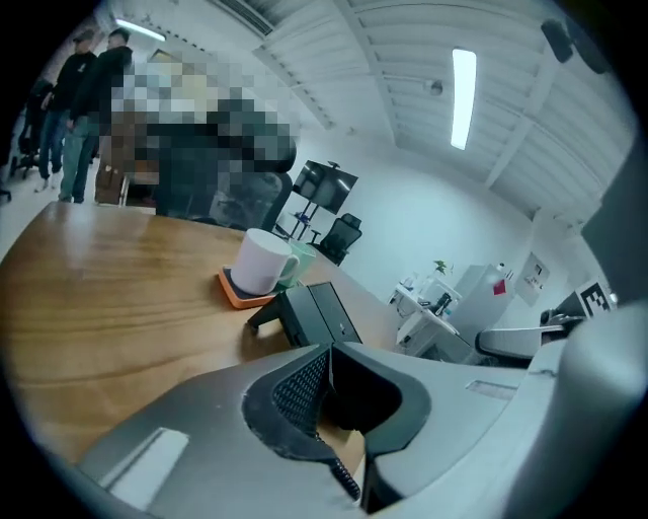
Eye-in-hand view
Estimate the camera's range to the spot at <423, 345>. Its depth is about 1358 millimetres.
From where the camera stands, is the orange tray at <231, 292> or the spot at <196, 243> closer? Closer: the orange tray at <231, 292>
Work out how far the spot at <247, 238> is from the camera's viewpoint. The camera is 209 millimetres from the spot at <247, 238>.
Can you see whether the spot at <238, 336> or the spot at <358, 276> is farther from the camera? I'd go with the spot at <358, 276>.
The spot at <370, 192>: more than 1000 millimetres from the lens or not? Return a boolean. True
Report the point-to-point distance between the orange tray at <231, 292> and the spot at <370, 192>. Best guess: 2513 millimetres.
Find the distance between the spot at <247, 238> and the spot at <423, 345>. Just about 1883 millimetres.
